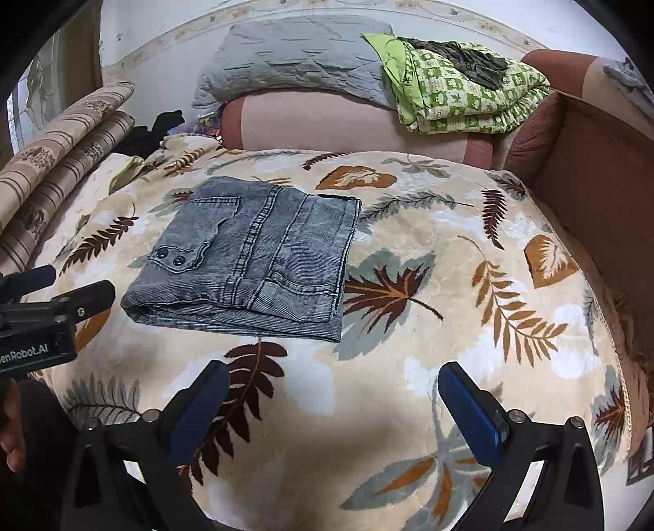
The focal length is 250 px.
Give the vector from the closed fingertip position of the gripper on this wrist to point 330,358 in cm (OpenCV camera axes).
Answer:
(-0.2, 2.2, 7.5)

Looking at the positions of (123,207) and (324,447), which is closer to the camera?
(324,447)

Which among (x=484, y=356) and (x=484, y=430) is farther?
(x=484, y=356)

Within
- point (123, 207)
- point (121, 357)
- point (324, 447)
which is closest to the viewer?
point (324, 447)

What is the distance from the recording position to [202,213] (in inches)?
10.69

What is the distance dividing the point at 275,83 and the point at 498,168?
670 millimetres

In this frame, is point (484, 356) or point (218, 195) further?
point (218, 195)

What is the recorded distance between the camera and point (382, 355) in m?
0.206

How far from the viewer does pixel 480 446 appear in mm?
62

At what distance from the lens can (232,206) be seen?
0.280m

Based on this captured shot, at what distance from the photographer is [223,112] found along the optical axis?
0.580 metres

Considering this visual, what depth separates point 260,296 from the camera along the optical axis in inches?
7.81

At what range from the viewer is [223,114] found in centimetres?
58.2

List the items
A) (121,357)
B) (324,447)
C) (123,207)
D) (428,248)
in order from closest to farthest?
(324,447) → (121,357) → (428,248) → (123,207)

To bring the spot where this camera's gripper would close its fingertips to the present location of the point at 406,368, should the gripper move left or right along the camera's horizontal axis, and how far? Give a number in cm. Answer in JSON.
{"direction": "right", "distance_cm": 6.1}

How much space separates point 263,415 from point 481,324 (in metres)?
0.212

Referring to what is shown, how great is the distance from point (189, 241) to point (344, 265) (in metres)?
0.171

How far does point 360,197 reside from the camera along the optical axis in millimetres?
388

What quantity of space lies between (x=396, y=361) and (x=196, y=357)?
17.5cm

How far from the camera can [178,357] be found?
0.632 feet

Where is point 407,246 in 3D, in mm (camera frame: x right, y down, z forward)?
(96, -52, 304)

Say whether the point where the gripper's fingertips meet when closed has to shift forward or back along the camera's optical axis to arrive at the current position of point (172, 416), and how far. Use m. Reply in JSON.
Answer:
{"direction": "back", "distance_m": 0.067}

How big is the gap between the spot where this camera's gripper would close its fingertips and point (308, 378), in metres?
0.075

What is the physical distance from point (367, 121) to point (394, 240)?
429 millimetres

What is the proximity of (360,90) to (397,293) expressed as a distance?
0.551m

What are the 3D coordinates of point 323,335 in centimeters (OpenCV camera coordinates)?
(-0.7, 4.0, 20.7)

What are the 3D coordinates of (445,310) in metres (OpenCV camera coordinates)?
(0.112, 0.023, 0.229)
